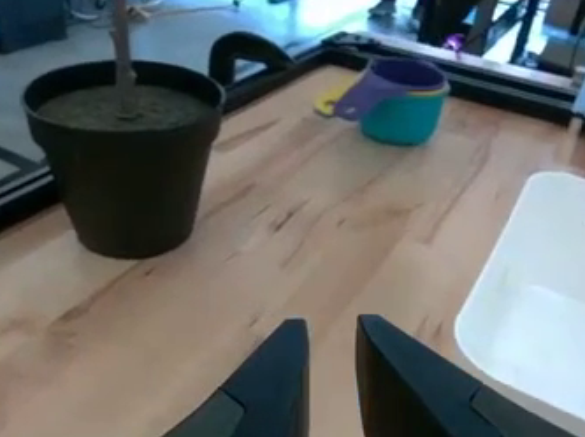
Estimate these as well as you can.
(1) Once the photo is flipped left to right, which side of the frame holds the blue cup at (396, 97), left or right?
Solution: Left
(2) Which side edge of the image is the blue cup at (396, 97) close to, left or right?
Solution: Right
